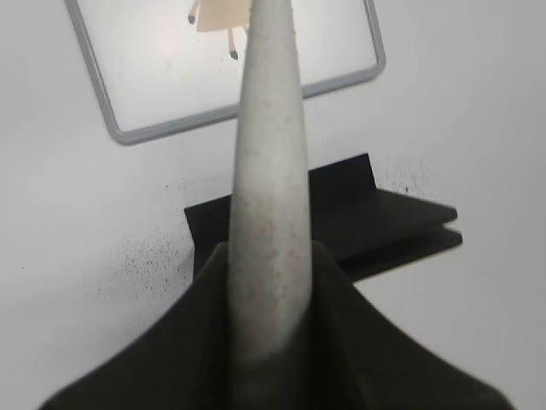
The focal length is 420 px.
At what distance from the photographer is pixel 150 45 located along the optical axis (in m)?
0.31

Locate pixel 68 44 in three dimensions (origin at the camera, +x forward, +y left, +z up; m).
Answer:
(0.303, 0.148, 0.103)

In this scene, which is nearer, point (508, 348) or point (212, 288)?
point (212, 288)

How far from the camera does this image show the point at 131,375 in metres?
0.06

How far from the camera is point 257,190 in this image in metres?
0.09

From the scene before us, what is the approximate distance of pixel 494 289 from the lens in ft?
1.24

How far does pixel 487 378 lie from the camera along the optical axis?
1.271ft

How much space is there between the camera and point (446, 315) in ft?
1.22

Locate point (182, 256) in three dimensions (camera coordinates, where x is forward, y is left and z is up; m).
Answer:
(0.333, 0.073, -0.054)

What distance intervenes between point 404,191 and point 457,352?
0.16 metres

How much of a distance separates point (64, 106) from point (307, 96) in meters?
0.18

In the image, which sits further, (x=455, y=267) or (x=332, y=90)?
(x=455, y=267)

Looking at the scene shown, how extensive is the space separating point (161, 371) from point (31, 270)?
30.4 cm

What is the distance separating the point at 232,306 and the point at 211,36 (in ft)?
0.85

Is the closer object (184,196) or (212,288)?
(212,288)

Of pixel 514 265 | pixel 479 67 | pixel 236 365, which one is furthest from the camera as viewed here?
pixel 514 265

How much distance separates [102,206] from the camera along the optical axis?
1.048ft

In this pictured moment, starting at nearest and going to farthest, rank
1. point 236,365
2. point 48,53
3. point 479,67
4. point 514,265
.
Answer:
point 236,365 < point 48,53 < point 479,67 < point 514,265

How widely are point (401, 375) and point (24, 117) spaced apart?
32.3cm

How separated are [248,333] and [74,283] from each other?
278 mm

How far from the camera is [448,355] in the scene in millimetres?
379

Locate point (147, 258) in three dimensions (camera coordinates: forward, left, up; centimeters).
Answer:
(32.9, 10.0, -5.4)

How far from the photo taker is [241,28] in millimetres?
313
